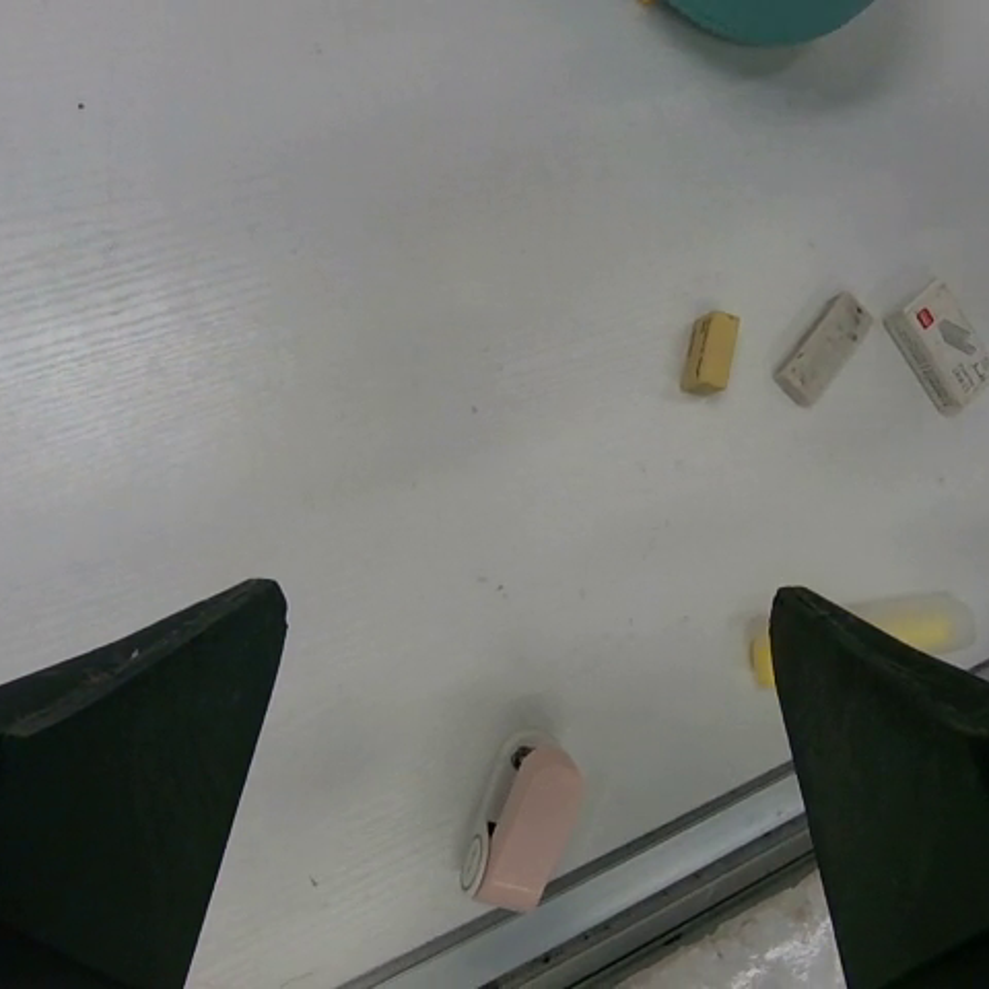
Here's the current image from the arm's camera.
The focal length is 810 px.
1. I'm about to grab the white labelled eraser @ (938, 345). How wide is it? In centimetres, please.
3.4 cm
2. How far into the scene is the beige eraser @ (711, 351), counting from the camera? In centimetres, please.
33.7 cm
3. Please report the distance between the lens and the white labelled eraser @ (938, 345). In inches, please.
14.8 in
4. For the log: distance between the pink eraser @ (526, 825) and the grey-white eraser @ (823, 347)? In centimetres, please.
24.1 cm
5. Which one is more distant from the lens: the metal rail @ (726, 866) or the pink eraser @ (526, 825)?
The metal rail
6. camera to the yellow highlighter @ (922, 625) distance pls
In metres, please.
0.377 m
